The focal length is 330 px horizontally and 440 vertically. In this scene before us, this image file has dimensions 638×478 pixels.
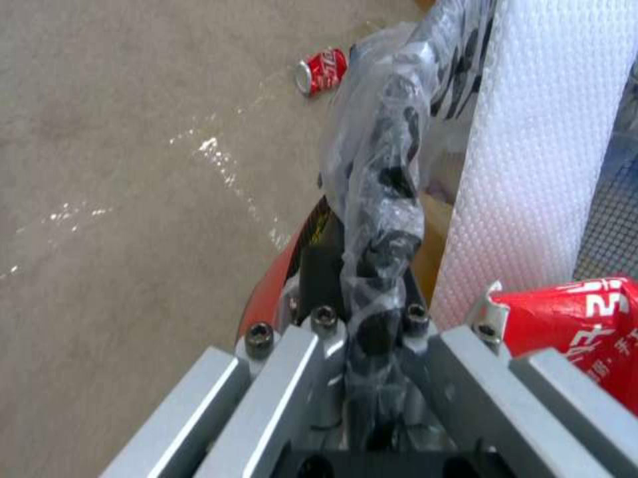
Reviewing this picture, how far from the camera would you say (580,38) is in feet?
0.37

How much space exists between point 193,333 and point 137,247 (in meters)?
0.13

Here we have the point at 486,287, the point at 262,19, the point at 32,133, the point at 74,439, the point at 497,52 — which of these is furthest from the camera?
the point at 262,19

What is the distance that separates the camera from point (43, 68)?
0.52 metres

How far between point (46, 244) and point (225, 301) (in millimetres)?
239

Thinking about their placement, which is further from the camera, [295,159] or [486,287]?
[295,159]

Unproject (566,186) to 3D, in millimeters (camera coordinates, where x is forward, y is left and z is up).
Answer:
(133, -102, 16)

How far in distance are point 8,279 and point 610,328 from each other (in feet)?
1.86

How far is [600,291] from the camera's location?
4.36 inches

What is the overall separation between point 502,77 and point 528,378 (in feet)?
0.24

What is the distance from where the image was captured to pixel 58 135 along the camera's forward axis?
1.604 feet

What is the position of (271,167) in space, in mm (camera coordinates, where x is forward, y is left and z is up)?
(613, 90, 99)

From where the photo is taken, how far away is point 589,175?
13.7 cm

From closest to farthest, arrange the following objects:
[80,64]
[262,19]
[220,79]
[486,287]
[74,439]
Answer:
[486,287] < [74,439] < [80,64] < [220,79] < [262,19]

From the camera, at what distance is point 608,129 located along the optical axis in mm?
132

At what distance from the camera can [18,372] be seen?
0.37 m

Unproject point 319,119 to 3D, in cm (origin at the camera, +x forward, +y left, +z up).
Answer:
(71.3, 0.0, 19.3)

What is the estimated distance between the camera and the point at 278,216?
1.892 feet

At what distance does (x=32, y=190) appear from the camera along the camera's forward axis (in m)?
0.45

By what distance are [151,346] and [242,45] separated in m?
0.51

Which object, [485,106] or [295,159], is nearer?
[485,106]

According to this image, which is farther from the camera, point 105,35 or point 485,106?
point 105,35

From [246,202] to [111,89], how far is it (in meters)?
0.27
